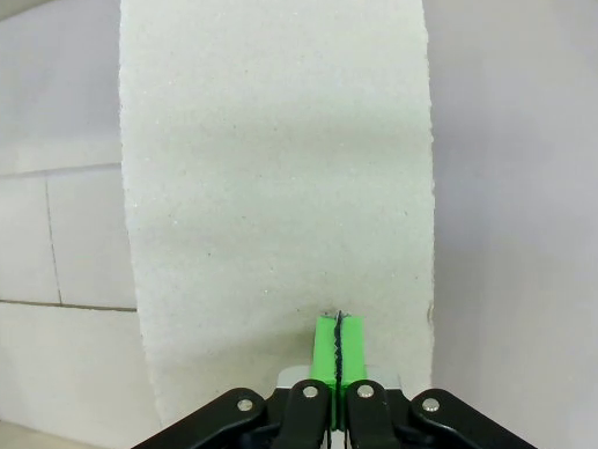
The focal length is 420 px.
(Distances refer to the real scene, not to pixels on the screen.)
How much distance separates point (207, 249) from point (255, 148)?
0.039 meters

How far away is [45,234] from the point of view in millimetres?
258

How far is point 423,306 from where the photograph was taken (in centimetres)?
15.0

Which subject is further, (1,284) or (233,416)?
(1,284)

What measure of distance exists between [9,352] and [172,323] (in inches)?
9.46

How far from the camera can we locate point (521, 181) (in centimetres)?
22.2

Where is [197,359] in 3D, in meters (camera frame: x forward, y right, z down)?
(0.153, -0.039, 0.051)

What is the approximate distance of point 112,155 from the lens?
0.245 m

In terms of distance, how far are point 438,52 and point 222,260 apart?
16.9 centimetres

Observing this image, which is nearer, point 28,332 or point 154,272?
point 154,272

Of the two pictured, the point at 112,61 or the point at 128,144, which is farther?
the point at 112,61

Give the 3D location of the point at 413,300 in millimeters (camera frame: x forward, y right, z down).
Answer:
(149, 42, 28)

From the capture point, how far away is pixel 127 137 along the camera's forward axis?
14.0cm

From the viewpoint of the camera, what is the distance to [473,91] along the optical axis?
0.716 ft

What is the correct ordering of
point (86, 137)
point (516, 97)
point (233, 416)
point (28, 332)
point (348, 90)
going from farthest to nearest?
1. point (28, 332)
2. point (86, 137)
3. point (516, 97)
4. point (348, 90)
5. point (233, 416)

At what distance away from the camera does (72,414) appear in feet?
0.913

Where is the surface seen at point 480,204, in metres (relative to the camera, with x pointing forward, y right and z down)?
(0.227, 0.105, -0.012)

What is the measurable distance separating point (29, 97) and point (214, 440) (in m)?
0.272

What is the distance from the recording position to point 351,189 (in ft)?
0.463

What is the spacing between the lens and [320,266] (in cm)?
14.6

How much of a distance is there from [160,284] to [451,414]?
10.9 cm

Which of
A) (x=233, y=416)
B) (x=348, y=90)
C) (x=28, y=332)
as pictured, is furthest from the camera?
(x=28, y=332)
